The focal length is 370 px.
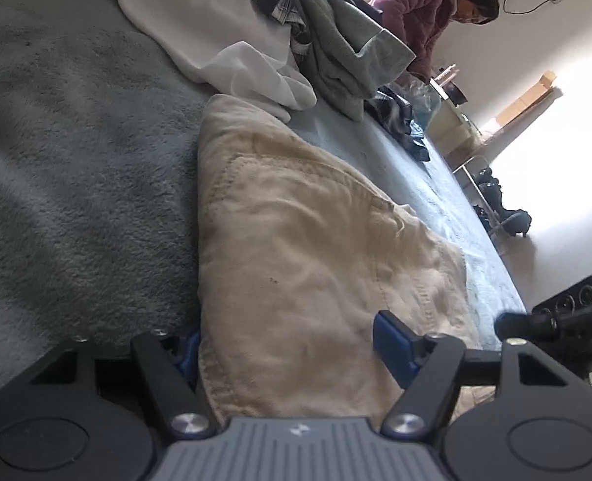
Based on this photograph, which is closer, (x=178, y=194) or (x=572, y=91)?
(x=178, y=194)

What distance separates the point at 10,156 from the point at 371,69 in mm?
405

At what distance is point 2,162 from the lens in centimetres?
10.1

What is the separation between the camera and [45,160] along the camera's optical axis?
0.381 feet

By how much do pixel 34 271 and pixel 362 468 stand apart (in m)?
0.107

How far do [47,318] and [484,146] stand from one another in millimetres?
2388

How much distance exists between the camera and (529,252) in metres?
1.739

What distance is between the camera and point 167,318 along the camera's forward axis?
0.124m

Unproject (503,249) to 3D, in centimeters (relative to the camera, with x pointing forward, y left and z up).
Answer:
(185.6, -118.8, -5.8)

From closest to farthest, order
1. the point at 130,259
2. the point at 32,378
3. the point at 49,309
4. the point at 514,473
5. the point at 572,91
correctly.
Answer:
the point at 514,473, the point at 32,378, the point at 49,309, the point at 130,259, the point at 572,91

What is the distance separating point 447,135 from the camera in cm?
200.5

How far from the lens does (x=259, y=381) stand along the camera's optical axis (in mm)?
111

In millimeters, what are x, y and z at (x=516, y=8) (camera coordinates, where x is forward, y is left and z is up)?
(1919, -1617, 1705)

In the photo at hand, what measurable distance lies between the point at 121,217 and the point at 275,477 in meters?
0.114

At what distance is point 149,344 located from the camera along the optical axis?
8.9 centimetres

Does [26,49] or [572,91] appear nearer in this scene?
[26,49]

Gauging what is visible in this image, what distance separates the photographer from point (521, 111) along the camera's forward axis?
1.828 m

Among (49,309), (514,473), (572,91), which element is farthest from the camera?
(572,91)

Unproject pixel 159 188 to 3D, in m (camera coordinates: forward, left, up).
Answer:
(0.153, 0.060, 0.023)

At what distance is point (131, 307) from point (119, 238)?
28mm

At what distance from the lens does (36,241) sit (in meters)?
0.100

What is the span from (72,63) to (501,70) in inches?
102.74

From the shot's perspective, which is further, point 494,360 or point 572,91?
point 572,91
